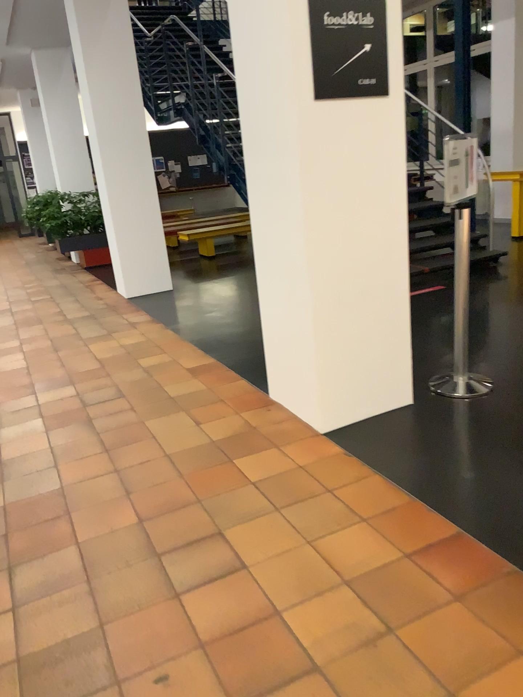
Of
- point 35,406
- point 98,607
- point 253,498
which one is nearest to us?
point 98,607

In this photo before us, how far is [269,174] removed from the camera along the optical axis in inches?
111

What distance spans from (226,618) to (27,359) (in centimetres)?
345

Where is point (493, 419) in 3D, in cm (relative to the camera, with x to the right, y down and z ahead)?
(116, 39, 288)

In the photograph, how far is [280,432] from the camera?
301 cm

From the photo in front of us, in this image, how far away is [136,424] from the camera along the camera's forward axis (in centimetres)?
328

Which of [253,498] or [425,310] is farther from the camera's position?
[425,310]

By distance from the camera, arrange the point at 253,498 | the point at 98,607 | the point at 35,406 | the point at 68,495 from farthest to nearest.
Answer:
the point at 35,406, the point at 68,495, the point at 253,498, the point at 98,607

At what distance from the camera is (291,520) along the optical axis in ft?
7.38

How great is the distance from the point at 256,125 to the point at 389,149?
0.64m

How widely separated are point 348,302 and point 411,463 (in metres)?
0.83

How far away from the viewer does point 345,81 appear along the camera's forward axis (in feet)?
8.48

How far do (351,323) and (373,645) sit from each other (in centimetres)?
159

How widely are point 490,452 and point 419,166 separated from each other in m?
1.41

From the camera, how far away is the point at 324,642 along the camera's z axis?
166 centimetres

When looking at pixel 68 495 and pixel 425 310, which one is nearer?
pixel 68 495

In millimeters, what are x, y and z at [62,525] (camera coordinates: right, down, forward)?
(-819, 766, 2391)

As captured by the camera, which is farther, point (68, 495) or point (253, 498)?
point (68, 495)

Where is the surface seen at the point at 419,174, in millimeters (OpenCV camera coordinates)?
(792, -829, 2869)

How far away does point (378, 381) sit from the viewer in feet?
10.1

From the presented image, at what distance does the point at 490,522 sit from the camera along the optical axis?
212 centimetres

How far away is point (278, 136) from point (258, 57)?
0.35 metres

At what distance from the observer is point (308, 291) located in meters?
2.73
